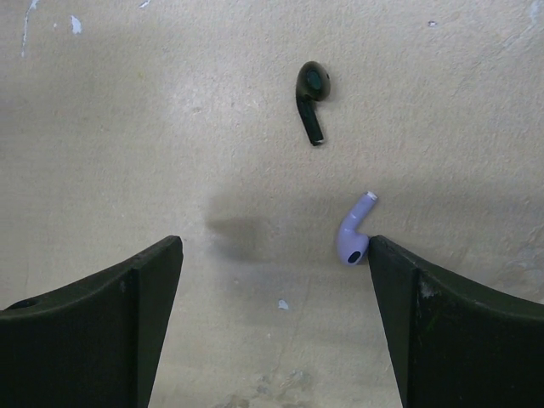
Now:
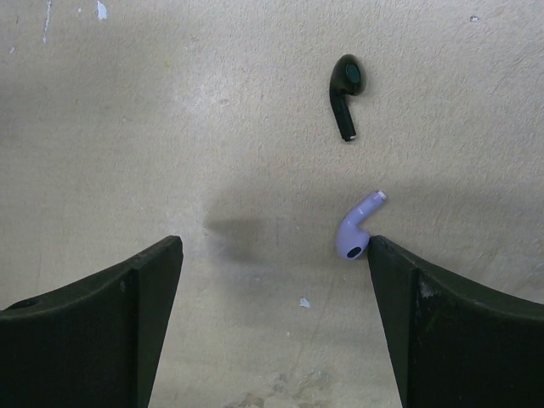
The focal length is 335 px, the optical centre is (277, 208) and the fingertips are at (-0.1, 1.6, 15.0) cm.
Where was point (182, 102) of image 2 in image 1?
[156, 111]
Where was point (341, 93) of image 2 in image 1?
[306, 99]
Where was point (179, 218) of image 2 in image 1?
[159, 224]
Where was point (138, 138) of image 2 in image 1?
[116, 147]
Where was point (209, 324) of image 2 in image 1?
[192, 327]
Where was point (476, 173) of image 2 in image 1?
[443, 174]
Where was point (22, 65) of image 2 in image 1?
[2, 79]
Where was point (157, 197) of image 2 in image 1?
[137, 204]
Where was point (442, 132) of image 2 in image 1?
[407, 134]
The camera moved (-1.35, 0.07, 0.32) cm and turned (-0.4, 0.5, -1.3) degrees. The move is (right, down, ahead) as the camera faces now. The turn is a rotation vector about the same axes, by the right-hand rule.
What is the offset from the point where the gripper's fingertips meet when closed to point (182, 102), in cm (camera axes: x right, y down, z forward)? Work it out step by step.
Same point in image 1: (156, 111)
Lens distortion: small
Corrected for the turn = (156, 111) rotated by (0.4, -0.5, 1.3) degrees = (155, 105)
Parallax in x = 155 - 182 = -27 px
Pixels from centre = 155 - 277 = -122 px
Depth = (focal length * move right - pixels from centre * move ahead) / parallax = (335 * (-1.35) - (-122) * 0.32) / (-27) = (-452.25 - (-39.04)) / (-27) = -413.21 / (-27) = 15.3 cm
Right of the camera = (x - centre x) * depth / focal length = (182 - 277) * 15.3 / 335 = -4.3 cm
Down from the camera = (y - centre y) * depth / focal length = (102 - 208) * 15.3 / 335 = -4.8 cm
Offset = (right, down, depth) - fingertips = (-4.3, -4.8, 15.3) - (-0.1, 1.6, 15.0) = (-4.2, -6.4, 0.3) cm
Would closing now pinch that exact spot? no
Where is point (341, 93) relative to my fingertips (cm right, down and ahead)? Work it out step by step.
Same point in image 1: (306, 99)
Lens distortion: small
Corrected for the turn = (306, 99) rotated by (0.4, -0.5, 1.3) degrees = (306, 97)
Parallax in x = 306 - 341 = -35 px
Pixels from centre = 306 - 277 = 29 px
Depth = (focal length * move right - pixels from centre * move ahead) / parallax = (335 * (-1.35) - 29 * 0.32) / (-35) = (-452.25 - 9.28) / (-35) = -461.53 / (-35) = 13.2 cm
Right of the camera = (x - centre x) * depth / focal length = (341 - 277) * 13.2 / 335 = 2.5 cm
Down from the camera = (y - centre y) * depth / focal length = (93 - 208) * 13.2 / 335 = -4.5 cm
Offset = (right, down, depth) - fingertips = (2.5, -4.5, 13.2) - (-0.1, 1.6, 15.0) = (2.6, -6.1, -1.8) cm
Would closing now pinch that exact spot? no
